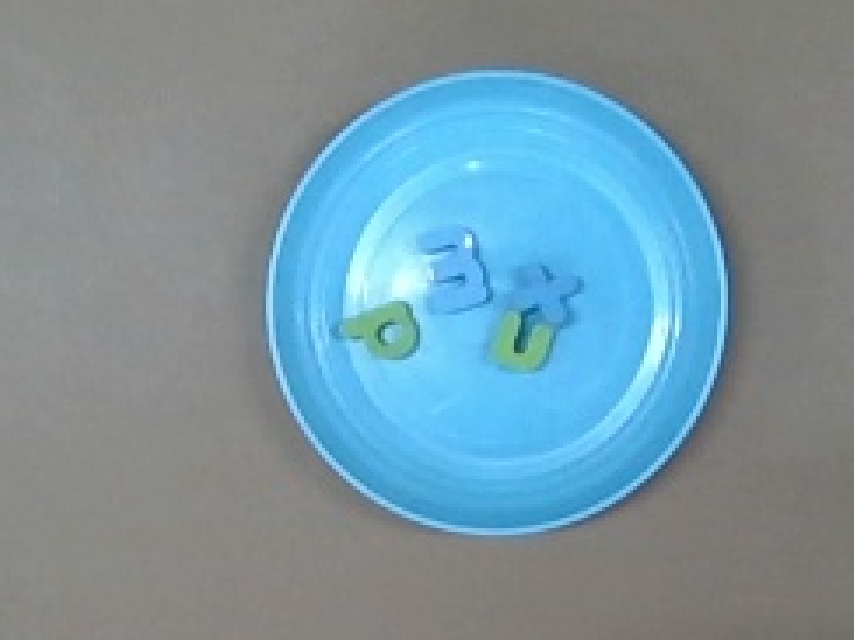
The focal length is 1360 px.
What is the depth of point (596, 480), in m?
0.602
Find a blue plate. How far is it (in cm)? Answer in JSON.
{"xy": [495, 274], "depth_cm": 60.6}
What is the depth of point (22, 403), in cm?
62.8
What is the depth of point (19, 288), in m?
0.622
